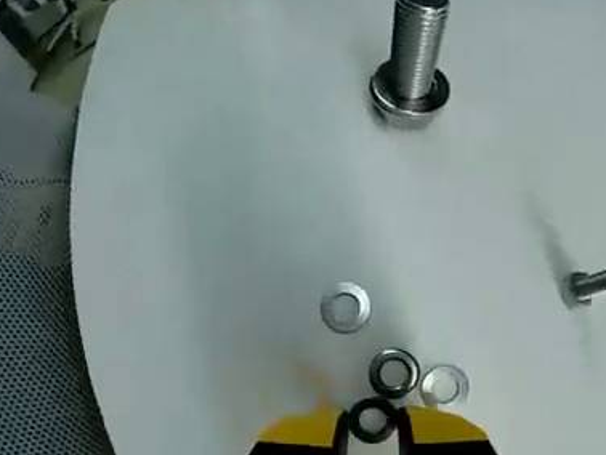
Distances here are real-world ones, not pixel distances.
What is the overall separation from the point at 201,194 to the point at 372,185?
8.1cm

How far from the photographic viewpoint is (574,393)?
0.323 feet

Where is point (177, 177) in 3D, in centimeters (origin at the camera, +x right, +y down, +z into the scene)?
(-6.6, -2.7, 16.5)

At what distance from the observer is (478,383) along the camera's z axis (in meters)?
0.111

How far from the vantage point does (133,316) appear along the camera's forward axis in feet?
0.479

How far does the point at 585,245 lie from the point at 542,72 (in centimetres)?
11.3

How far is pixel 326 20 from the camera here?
0.618ft

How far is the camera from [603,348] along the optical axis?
0.332 ft

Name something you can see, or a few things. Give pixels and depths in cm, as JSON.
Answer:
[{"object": "stud", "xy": [412, 53], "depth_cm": 11.2}, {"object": "white table", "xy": [207, 201], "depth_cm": 15.7}, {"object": "dark washer", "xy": [372, 422], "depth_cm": 11.4}]

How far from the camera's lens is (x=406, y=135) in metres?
0.151

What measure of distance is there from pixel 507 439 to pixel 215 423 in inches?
4.95

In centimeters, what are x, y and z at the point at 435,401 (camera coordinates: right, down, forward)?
(5.0, 6.8, 11.2)

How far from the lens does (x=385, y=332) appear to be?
12.5cm

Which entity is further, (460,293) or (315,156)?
(315,156)

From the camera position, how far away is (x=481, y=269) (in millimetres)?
125

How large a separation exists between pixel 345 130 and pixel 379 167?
0.026 m

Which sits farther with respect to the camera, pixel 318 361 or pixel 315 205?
pixel 315 205

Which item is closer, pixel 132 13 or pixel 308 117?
pixel 308 117
